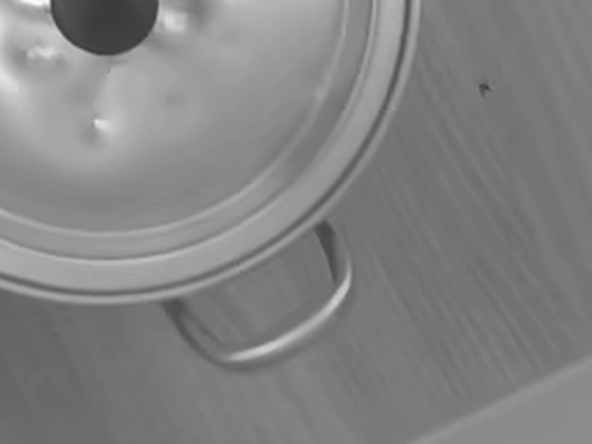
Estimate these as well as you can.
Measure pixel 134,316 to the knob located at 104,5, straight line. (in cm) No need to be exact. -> 15cm.
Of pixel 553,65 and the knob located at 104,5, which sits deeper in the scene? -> Pixel 553,65.
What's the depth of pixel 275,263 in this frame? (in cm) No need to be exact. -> 34cm.
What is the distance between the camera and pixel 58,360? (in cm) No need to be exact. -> 33cm.
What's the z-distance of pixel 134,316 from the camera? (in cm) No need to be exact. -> 33cm.
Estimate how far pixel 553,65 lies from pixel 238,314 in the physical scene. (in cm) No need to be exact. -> 15cm.
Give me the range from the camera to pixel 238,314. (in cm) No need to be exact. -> 34cm.
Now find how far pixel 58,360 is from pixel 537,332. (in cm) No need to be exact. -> 18cm.
